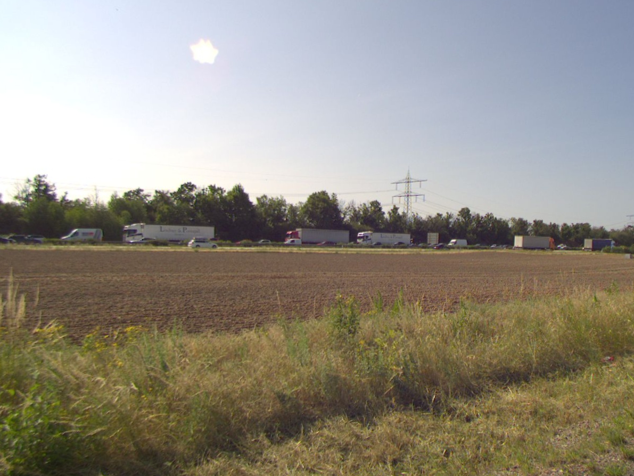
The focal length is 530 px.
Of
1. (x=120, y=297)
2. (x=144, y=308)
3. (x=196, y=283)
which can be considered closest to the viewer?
(x=144, y=308)

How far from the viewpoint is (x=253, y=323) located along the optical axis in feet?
34.6

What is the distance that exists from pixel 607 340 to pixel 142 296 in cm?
1201

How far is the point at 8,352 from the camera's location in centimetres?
779

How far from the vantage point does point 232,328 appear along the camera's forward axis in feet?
32.9

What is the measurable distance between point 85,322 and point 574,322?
8966 millimetres

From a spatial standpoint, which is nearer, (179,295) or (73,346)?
(73,346)

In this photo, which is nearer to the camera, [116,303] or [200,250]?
[116,303]

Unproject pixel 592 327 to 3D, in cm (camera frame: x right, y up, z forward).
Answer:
(446, -139, 815)

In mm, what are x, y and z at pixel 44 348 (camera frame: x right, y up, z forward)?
(-3918, -1541, 8046)

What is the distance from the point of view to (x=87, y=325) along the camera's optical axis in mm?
10265

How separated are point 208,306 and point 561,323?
8435 mm

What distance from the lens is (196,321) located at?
1086 centimetres

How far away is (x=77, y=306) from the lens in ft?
42.6

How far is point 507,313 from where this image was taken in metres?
9.23

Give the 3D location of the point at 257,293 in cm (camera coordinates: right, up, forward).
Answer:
(-180, -167, 1656)

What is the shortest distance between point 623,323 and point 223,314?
791cm

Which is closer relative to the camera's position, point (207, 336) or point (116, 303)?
point (207, 336)

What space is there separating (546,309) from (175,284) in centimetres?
1424

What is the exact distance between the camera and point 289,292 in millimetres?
17213

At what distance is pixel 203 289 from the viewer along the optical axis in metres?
18.2

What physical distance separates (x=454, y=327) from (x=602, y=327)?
2.81 meters

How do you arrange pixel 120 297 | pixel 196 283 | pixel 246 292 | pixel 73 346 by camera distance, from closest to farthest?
pixel 73 346 → pixel 120 297 → pixel 246 292 → pixel 196 283
